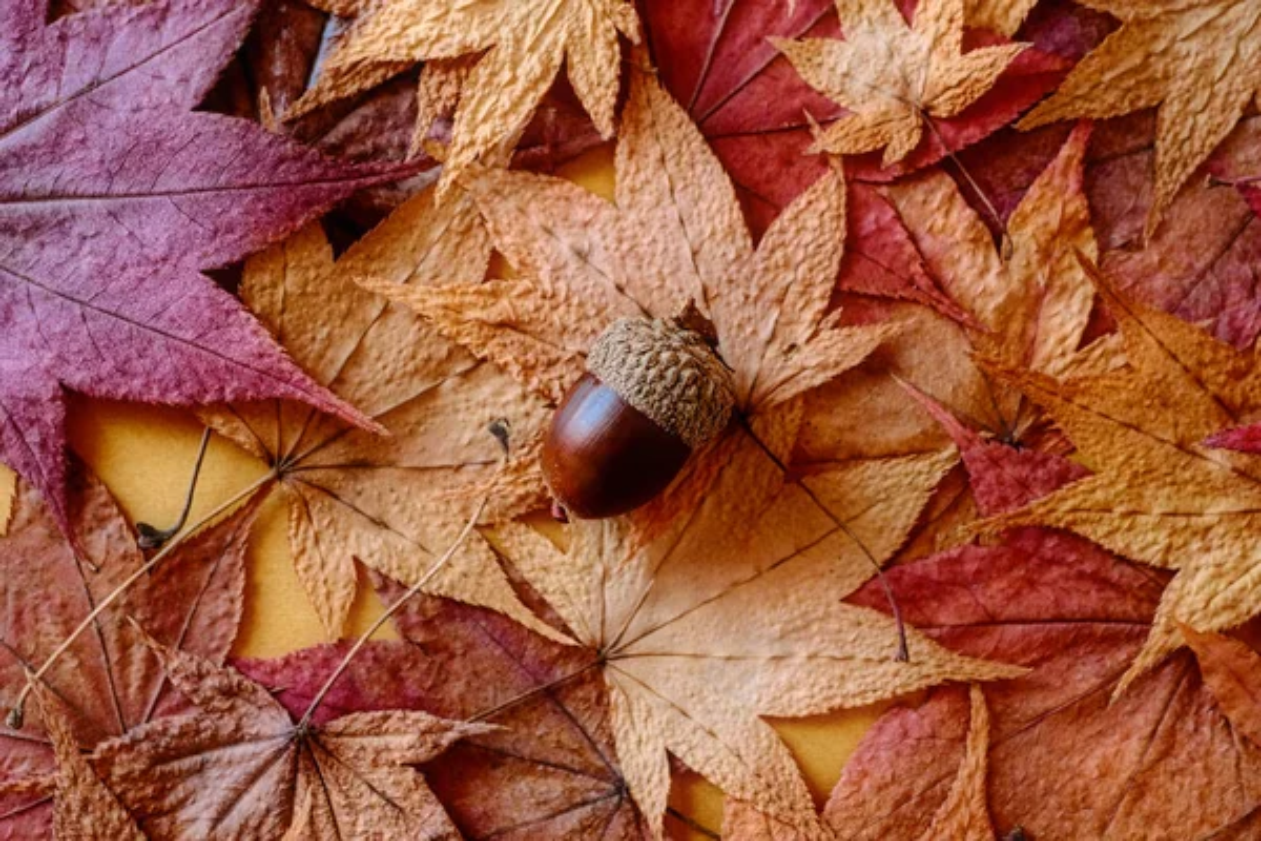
depth of the maple leaf near <654, 280> (mm):
209
the maple leaf near <654, 280> grip opening (mm):
63
the leaf stem near <417, 585> measured length (mm):
45
the acorn near <637, 415> grasp width (mm):
15
the leaf stem near <417, 585> width, estimated (mm):
1
